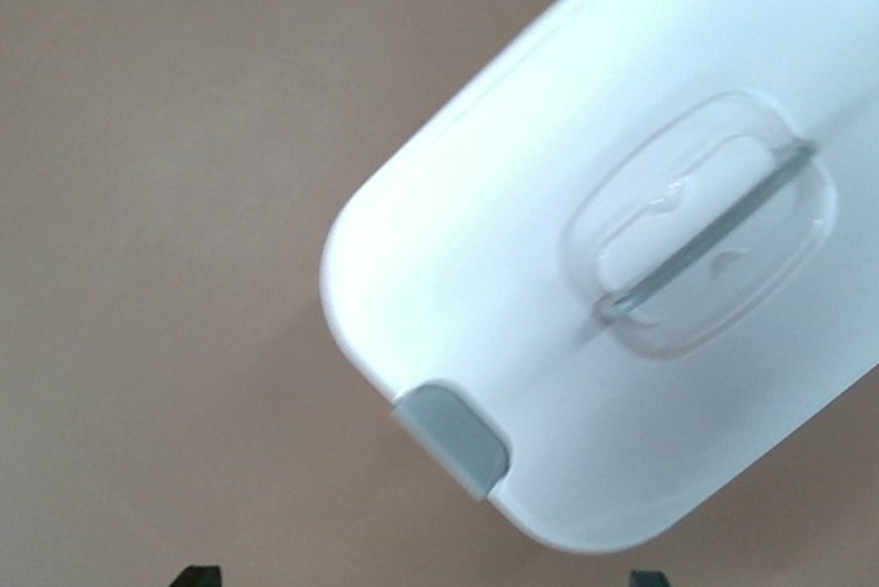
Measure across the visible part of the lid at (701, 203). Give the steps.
Actual size ≈ 23.8 cm
Edges: (546, 14), (850, 384)
Apparent size = sqrt((850 - 546)^2 + (384 - 14)^2) = 479 px
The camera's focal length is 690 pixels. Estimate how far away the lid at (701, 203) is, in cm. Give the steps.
Distance = focal length * actual size / apparent size = 690 * 23.8 / 479 = 34.3 cm
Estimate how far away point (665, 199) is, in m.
0.321
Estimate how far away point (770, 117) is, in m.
0.315
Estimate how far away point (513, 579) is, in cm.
54.0
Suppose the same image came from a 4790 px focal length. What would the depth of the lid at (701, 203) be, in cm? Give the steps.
Distance = focal length * actual size / apparent size = 4790 * 23.8 / 479 = 238.0 cm
